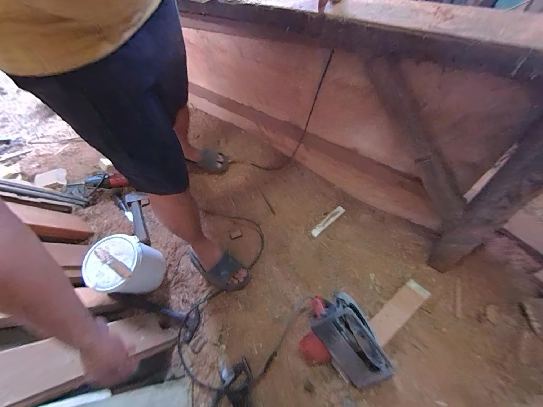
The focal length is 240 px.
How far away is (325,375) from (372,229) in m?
0.56

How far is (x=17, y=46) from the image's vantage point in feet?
1.04

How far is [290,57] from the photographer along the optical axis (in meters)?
0.84

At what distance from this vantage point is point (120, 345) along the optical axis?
0.45 metres

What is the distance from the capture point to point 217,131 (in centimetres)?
133.2

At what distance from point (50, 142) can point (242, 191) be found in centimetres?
126.8

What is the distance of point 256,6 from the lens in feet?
2.16

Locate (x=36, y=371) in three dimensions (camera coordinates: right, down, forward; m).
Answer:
(-0.537, 0.386, 0.540)

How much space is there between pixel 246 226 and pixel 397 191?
65.2cm

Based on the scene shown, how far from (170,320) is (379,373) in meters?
0.70

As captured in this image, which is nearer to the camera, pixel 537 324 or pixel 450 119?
pixel 450 119

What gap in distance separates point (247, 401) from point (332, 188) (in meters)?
0.84

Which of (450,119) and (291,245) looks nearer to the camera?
(450,119)

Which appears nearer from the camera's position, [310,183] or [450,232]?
[450,232]

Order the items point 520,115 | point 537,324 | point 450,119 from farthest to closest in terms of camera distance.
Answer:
point 537,324
point 450,119
point 520,115

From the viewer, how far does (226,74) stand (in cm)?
105.8

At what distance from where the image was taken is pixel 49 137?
1.48 m

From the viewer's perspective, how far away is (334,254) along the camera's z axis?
3.194 feet

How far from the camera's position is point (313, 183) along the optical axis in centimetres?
110.9

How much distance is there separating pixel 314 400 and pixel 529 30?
102.0 cm

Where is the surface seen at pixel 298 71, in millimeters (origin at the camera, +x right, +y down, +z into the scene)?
(98, -481, 861)

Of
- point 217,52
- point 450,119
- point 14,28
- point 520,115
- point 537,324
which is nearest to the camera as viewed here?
point 14,28

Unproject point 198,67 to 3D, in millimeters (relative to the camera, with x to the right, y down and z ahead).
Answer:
(-355, -664, 1147)
